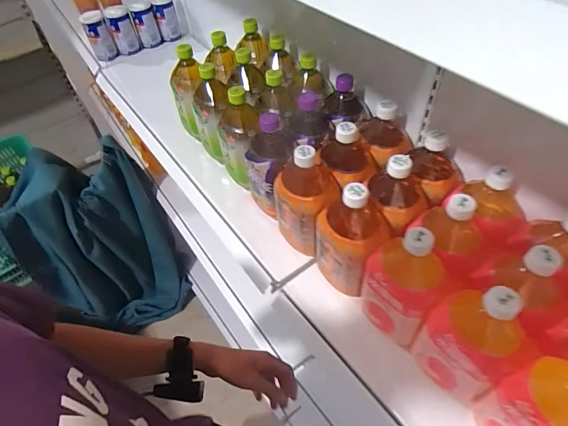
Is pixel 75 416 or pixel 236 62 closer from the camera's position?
pixel 75 416

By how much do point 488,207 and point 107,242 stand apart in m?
1.295

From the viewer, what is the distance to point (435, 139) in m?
0.527

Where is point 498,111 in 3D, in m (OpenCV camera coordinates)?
(0.282, -0.134, 0.492)

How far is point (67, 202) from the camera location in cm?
122.2

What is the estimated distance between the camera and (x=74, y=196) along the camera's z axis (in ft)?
4.106

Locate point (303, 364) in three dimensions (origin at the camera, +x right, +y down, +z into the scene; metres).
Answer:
(0.050, 0.389, 0.973)

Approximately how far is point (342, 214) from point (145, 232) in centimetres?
117.9

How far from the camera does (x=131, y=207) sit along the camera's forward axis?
1.454m

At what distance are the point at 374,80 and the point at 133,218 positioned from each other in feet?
3.605

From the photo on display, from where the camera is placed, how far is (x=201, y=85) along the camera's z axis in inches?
29.41

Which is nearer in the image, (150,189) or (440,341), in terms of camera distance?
(440,341)

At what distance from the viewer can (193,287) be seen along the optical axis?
166.2 centimetres

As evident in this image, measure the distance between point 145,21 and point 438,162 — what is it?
3.200ft

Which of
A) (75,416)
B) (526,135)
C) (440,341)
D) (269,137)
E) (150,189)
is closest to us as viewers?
(75,416)

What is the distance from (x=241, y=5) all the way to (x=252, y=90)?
58.3cm

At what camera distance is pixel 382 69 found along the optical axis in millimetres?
735

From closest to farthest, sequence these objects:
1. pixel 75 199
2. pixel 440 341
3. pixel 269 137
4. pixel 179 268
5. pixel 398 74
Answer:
1. pixel 440 341
2. pixel 269 137
3. pixel 398 74
4. pixel 75 199
5. pixel 179 268

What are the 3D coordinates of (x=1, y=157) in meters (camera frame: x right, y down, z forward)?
(-1.008, -0.199, 1.361)

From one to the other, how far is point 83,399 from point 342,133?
43.9cm

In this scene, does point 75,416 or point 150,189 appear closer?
point 75,416

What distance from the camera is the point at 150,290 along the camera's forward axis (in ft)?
5.440

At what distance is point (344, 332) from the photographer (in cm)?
60.1
